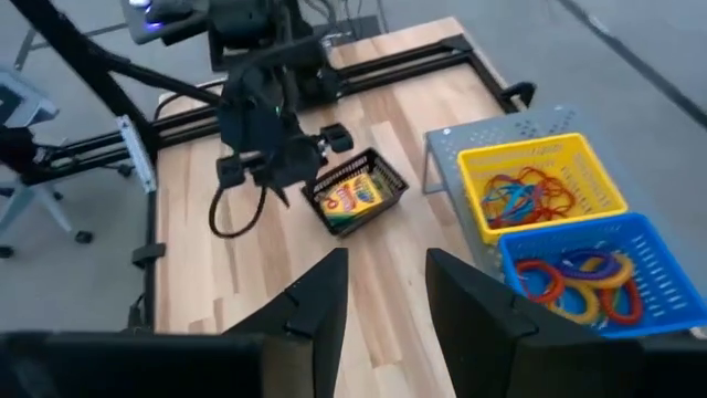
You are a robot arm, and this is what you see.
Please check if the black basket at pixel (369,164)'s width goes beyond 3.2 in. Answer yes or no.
yes
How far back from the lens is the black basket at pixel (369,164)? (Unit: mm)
658
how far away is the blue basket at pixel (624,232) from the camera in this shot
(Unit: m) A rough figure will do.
0.37
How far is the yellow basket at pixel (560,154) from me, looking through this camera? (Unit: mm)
445
